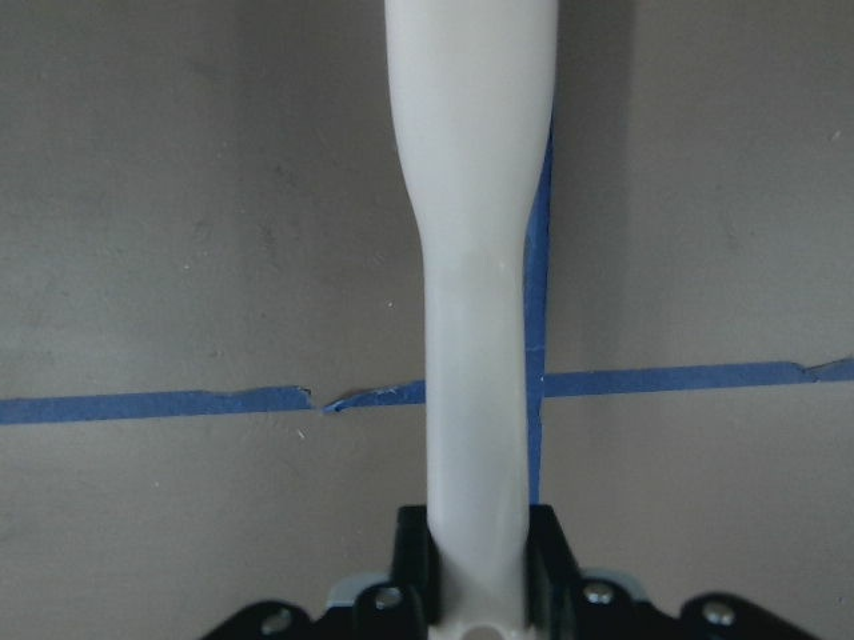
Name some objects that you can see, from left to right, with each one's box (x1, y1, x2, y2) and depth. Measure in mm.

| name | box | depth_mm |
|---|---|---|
| blue tape | [0, 387, 312, 425] | 226 |
| blue tape | [322, 380, 426, 413] | 231 |
| blue tape | [524, 135, 552, 504] | 215 |
| blue tape | [544, 359, 854, 397] | 236 |

